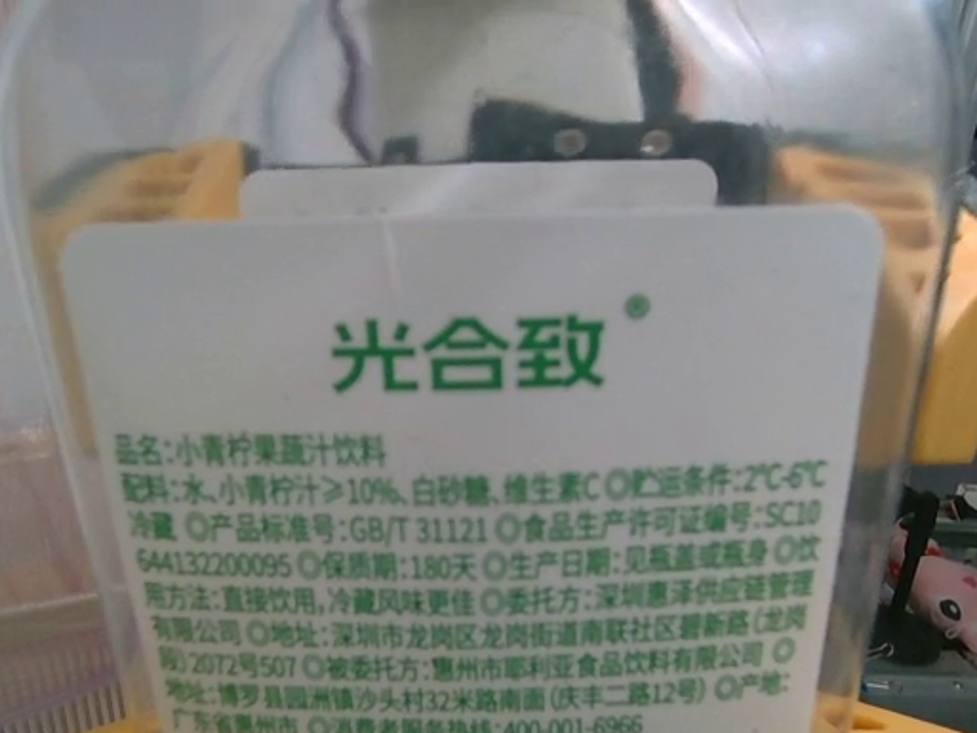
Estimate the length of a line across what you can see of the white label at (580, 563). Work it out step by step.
True span ≈ 5.8 cm
Endpoints: (124, 563), (837, 563)
Span in pixels = 837 - 124 = 713 px
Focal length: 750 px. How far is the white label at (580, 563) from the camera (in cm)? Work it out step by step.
Depth = focal length · true span / span in pixels = 750 · 5.8 / 713 = 6.1 cm
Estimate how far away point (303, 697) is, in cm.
6.1
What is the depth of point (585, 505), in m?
0.06
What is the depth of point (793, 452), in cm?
5.8
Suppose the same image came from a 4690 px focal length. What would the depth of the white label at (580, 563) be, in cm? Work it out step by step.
Depth = focal length · true span / span in pixels = 4690 · 5.8 / 713 = 38.2 cm
